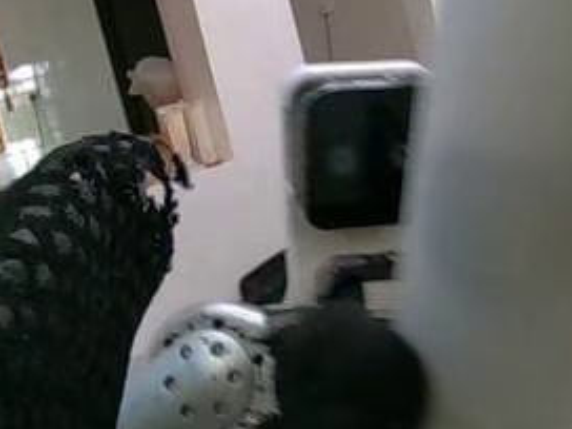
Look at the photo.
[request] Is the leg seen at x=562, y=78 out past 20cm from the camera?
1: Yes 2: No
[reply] 2
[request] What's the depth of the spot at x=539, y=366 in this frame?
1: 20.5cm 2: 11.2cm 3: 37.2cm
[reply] 2
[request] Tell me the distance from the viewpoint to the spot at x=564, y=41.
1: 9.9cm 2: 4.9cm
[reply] 1
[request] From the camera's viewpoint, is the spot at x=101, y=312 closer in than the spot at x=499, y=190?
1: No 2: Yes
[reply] 2
